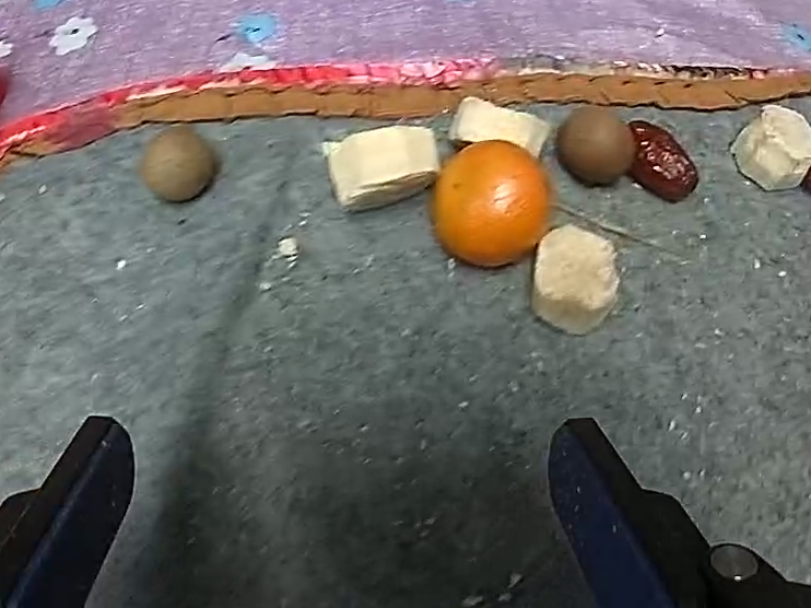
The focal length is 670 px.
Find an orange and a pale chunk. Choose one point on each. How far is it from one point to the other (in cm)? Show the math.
Orange: at (491, 190), depth ≈ 17.1 cm
Pale chunk: at (382, 165), depth ≈ 18.1 cm
Offset in the image plane ≈ 2.9 cm
Depth offset = 18.1 − 17.1 = 1.0 cm
Distance = √(offset in the image plane² + depth offset²) = √(2.9² + 1.0²) = 3.1 cm
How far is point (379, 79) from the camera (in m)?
0.227
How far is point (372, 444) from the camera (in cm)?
16.0
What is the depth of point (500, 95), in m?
0.223
